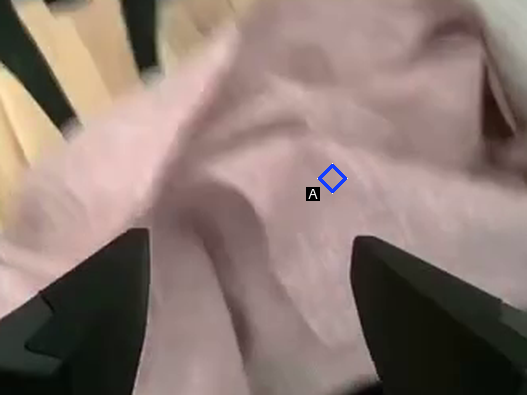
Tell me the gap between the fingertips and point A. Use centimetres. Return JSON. {"value_cm": 9.8}
